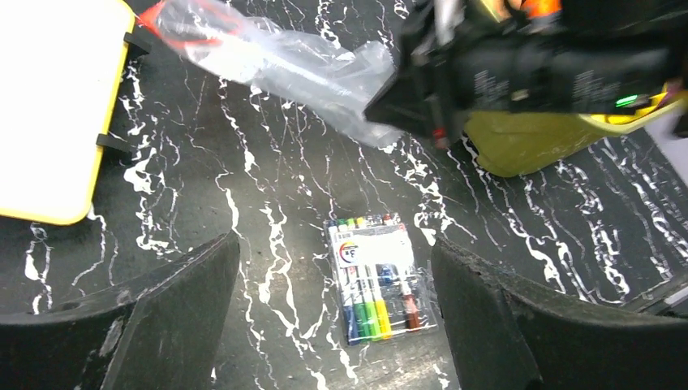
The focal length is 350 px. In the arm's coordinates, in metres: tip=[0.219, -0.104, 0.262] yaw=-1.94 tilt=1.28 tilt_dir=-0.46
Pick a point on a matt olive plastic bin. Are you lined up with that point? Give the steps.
Matt olive plastic bin: pixel (522, 141)
Spot straight below the gripper: (272, 304)
Offset right in the image ~ 0.283 m
Offset up in the image ~ 0.193 m
Image right, in the arm's axes = (cos(yaw), sin(yaw)) = (cos(-1.94), sin(-1.94)) = (-0.361, -0.933)
Image up, in the arm's axes = (-sin(yaw), cos(yaw)) = (0.933, -0.361)
Move = offset right * image right + offset up * image up = 0.283 * (-0.361, -0.933) + 0.193 * (0.933, -0.361) = (0.078, -0.334) m
Target = tip + move = (0.219, -0.104) + (0.078, -0.334) = (0.297, -0.438) m
Distance to move = sqrt(0.078**2 + (-0.334)**2) = 0.343 m
Lined up (within 0.02 m)? 0.343 >= 0.02, so no
